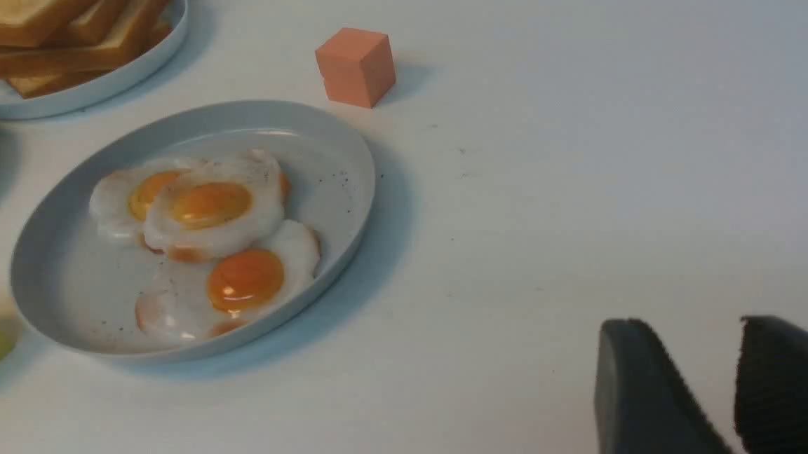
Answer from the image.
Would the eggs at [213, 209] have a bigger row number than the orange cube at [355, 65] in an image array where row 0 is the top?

yes

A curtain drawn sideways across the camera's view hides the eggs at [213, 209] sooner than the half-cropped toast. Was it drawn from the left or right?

right

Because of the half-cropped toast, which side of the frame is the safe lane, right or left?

right

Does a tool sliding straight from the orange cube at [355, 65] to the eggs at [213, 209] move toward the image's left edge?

yes

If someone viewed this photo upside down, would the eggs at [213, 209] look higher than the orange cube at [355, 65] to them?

yes

